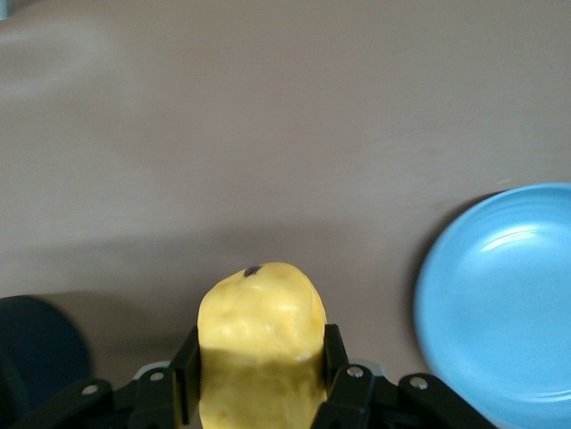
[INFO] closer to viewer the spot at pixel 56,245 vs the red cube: not found
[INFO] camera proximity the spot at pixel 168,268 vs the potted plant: not found
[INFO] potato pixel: 260,344
